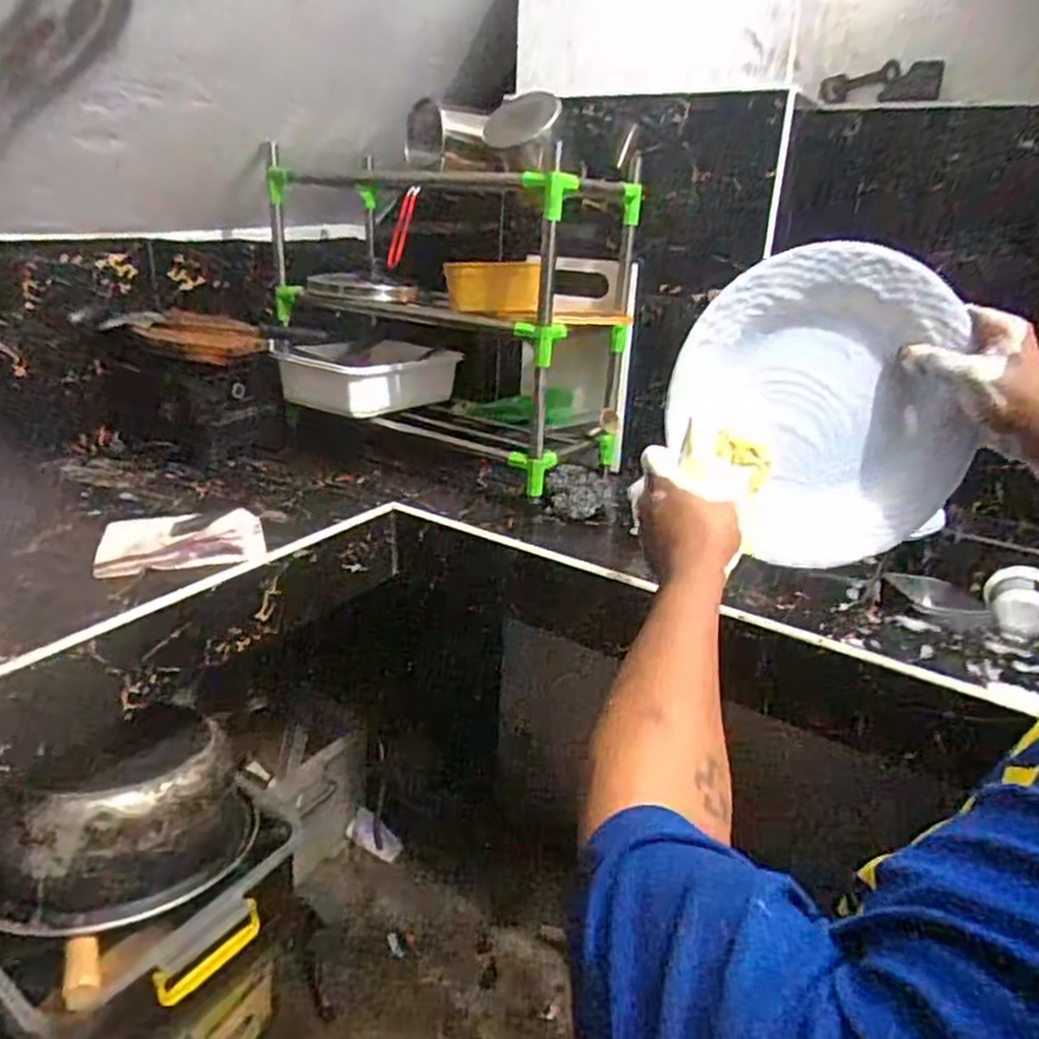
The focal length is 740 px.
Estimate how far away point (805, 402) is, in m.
0.57
